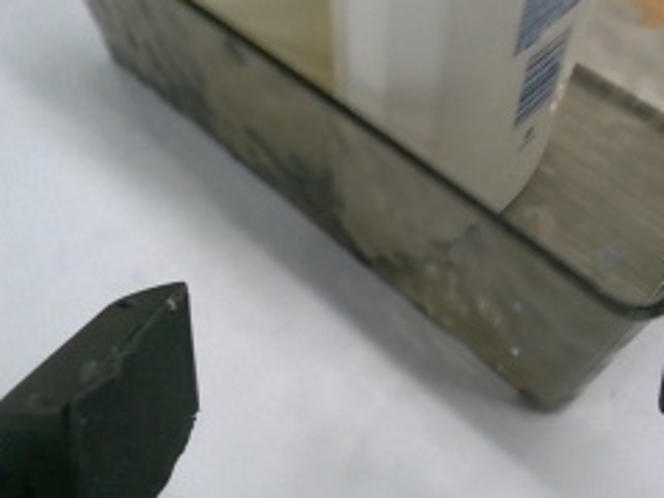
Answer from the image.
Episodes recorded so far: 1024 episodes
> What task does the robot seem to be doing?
Possibly handling a bottle in a bin
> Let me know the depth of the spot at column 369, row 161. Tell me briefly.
Somewhere near 16.9 cm.
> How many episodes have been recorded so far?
1024 episodes
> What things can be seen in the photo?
Clear bin, white bottle, dark gripper finger, pale surface
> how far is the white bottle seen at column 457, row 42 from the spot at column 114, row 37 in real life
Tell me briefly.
Approximately 17.8 cm.
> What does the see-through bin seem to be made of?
Tinted clear plastic
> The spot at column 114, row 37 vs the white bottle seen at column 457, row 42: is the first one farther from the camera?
yes
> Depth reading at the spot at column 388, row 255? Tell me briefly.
20.0 cm.
